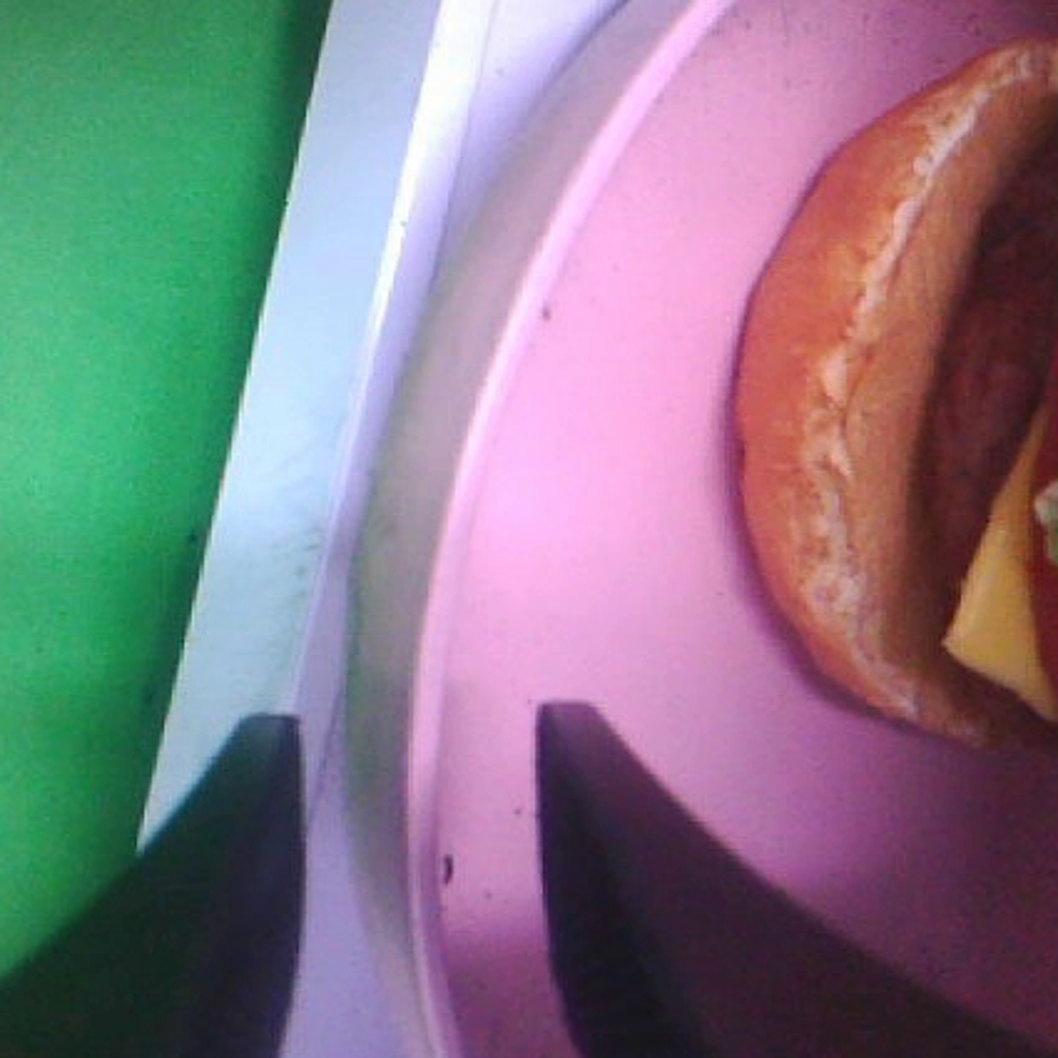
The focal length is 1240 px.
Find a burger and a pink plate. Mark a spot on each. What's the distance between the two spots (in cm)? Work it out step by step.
Burger: pixel (969, 384), depth ≈ 17.0 cm
Pink plate: pixel (553, 553), depth ≈ 17.2 cm
Difference across the image ≈ 6.1 cm
Depth difference = 17.2 - 17.0 = 0.2 cm
Distance = √(difference across the image² + depth difference²) = √(6.1² + 0.2²) = 6.1 cm
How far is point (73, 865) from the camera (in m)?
0.18
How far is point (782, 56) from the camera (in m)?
0.18
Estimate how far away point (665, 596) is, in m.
0.19
